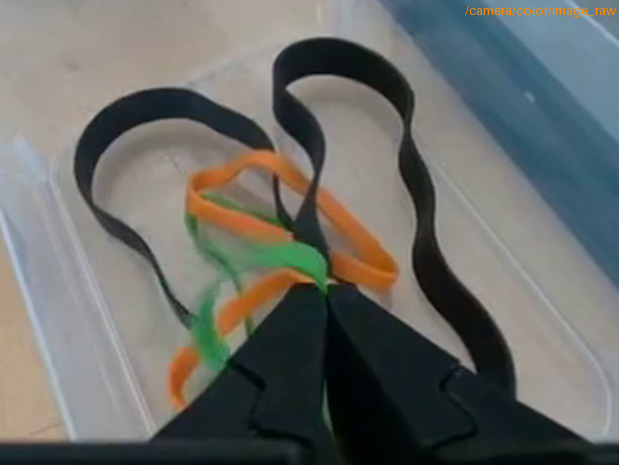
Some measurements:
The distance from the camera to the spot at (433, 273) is 185 millimetres.
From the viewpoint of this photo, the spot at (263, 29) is 246 millimetres away.
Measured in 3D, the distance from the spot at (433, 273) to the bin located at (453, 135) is 55 millimetres.
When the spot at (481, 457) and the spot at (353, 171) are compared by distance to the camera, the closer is the spot at (481, 457).
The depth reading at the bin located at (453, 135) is 217 millimetres.
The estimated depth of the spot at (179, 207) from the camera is 209 millimetres.
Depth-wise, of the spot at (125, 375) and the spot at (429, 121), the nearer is the spot at (125, 375).
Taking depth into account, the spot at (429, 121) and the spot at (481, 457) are 180 millimetres apart.
